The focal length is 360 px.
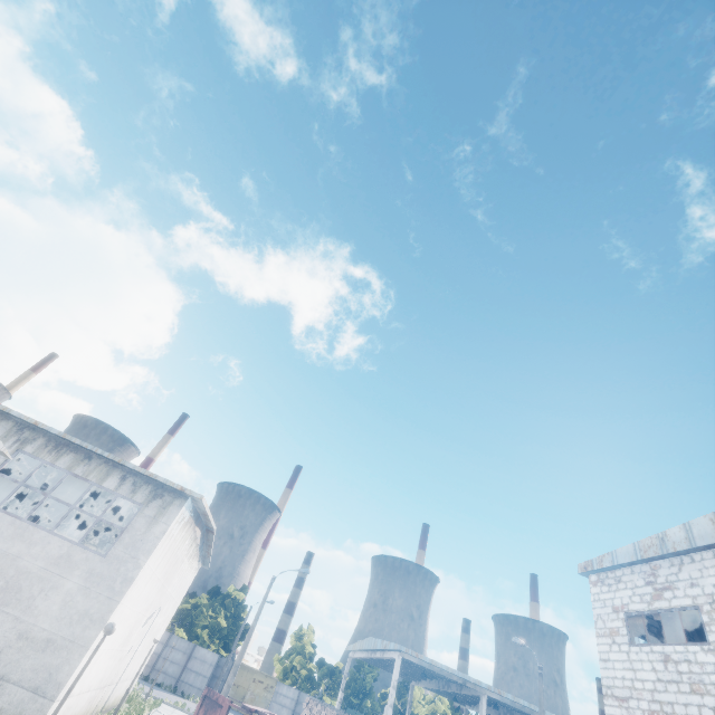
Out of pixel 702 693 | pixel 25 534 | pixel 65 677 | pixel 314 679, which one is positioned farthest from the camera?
pixel 314 679

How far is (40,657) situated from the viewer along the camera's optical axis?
1137 centimetres

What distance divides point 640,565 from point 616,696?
14.7ft

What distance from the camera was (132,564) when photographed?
1345 cm

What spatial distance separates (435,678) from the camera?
3266 centimetres

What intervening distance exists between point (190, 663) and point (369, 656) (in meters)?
18.9

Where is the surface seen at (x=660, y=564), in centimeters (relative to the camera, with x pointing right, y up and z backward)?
(1114, -761, -1312)

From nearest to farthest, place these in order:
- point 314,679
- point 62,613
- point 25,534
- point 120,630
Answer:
point 62,613
point 25,534
point 120,630
point 314,679

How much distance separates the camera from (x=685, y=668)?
1113 centimetres

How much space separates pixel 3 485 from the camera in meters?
26.8

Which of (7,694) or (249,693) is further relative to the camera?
(249,693)

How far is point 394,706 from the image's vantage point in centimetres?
4681

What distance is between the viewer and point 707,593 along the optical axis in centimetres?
1142

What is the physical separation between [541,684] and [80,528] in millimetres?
32035

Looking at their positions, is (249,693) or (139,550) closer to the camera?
(139,550)

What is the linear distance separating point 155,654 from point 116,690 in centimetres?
2249

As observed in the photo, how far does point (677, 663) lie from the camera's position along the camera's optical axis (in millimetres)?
11375

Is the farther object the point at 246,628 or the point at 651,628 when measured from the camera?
the point at 246,628

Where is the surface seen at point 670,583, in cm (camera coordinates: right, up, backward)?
(1099, -793, -1254)

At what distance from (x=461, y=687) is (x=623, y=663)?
22880 millimetres

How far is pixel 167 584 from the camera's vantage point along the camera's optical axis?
18.8 meters

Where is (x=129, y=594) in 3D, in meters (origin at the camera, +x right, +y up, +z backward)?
(-8.50, -8.84, -13.30)

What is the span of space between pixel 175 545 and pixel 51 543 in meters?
5.04
